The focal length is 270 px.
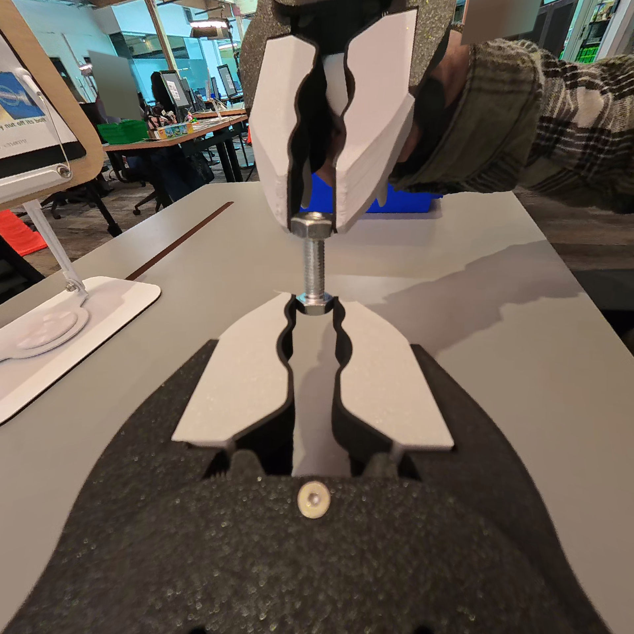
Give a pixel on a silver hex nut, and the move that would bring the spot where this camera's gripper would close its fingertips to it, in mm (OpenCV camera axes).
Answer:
(311, 229), offset (-1, -25, -39)

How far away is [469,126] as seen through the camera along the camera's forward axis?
17.2 centimetres

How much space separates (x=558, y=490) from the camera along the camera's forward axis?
161 mm

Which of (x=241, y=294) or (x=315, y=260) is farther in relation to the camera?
(x=241, y=294)

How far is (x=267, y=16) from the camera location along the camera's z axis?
128 mm

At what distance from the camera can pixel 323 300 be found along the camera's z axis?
0.13 m

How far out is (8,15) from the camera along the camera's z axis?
25.1 cm

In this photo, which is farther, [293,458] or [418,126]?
[293,458]

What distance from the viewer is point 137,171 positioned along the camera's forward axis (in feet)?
8.28

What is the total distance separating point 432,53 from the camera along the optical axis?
10.1 cm

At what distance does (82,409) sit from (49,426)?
25 millimetres

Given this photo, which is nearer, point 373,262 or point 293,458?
point 293,458

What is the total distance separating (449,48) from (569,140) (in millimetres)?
120

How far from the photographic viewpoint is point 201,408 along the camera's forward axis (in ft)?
0.23

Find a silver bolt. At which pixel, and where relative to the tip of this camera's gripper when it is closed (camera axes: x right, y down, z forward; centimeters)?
(313, 267), offset (-0.1, -1.3, -2.4)

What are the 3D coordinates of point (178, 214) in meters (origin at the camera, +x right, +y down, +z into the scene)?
(-0.321, -0.236, 0.614)

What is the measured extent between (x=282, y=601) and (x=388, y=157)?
12.6 cm

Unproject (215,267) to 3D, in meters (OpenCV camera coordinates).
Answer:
(-0.156, -0.076, 0.410)
